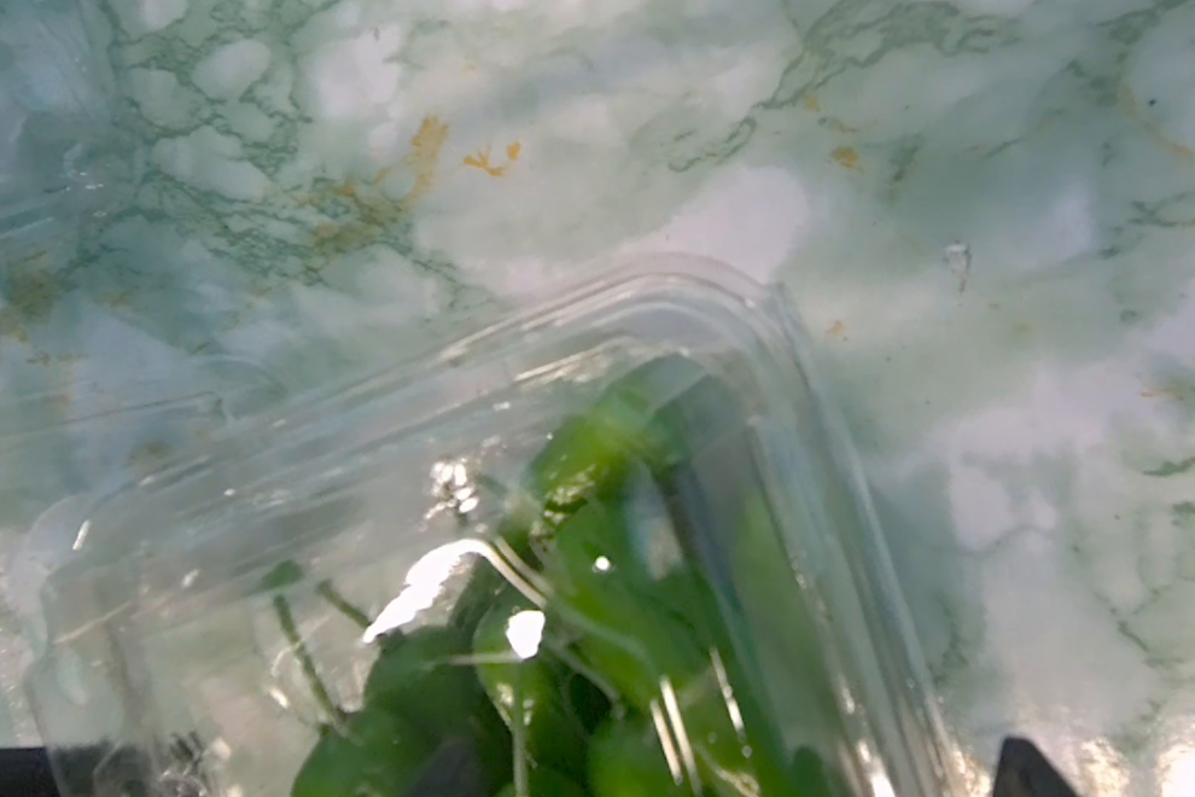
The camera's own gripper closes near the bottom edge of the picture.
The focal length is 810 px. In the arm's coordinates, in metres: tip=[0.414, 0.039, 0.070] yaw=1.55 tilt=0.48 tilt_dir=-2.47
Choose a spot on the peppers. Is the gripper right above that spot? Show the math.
Peppers: at (612, 719)
Spot straight below the gripper: (808, 588)
Gap right in the image ≈ -0.024 m
Gap up in the image ≈ -0.009 m
Image right, in the arm's axes = (cos(yaw), sin(yaw)) = (cos(1.55), sin(1.55)) = (0.021, 1.000)
Image up, in the arm's axes = (-sin(yaw), cos(yaw)) = (-1.000, 0.021)
Move = gap right × image right + gap up × image up = -0.024 × (0.021, 1.000) + (-0.009) × (-1.000, 0.021) = (0.008, -0.024) m
Goal = tip + move = (0.414, 0.039) + (0.008, -0.024) = (0.422, 0.015) m
Distance to move = √(0.008² + (-0.024)²) = 0.025 m
Lined up (within 0.02 m)? 0.025 ≥ 0.02, so no
